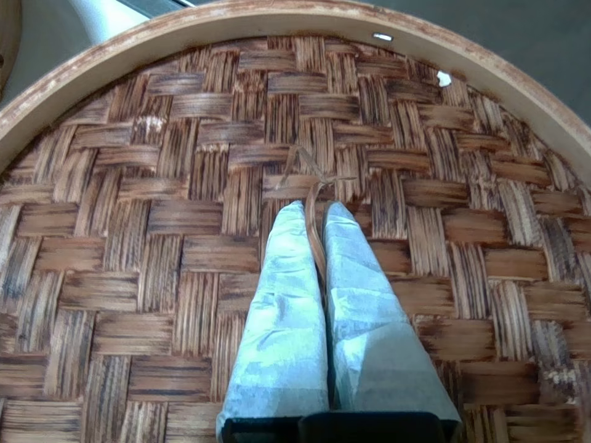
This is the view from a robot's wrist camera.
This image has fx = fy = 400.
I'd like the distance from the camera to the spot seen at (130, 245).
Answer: The depth is 14.3 centimeters.
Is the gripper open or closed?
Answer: The gripper is nearly closed.
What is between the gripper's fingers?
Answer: a thin tan strip
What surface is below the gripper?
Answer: a round, brown woven surface with a rim
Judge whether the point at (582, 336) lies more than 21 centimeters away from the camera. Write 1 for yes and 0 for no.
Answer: 0
